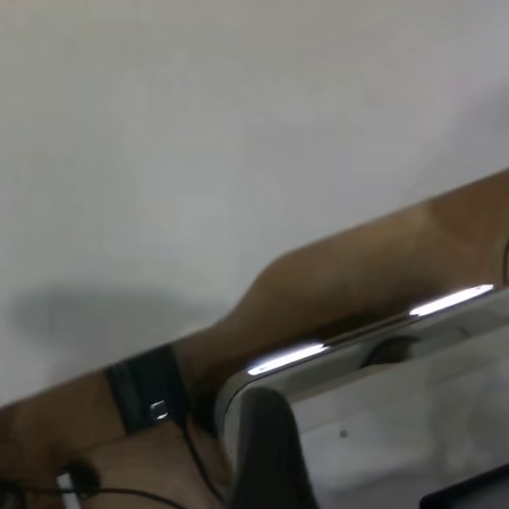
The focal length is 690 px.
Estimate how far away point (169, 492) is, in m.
1.45
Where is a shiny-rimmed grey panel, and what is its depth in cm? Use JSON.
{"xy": [353, 341], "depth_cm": 104.4}
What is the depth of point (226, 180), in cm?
41.3
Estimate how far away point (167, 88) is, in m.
0.41
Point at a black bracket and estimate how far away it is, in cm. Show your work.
Location: (146, 391)
Edges: (117, 404), (182, 384)
Size in pixels = √((182 - 117)² + (404 - 384)²) = 68 px
True size ≈ 13.8 cm
Distance from the camera = focal length · true size / size in pixels = 690 · 13.8 / 68 = 140.0 cm
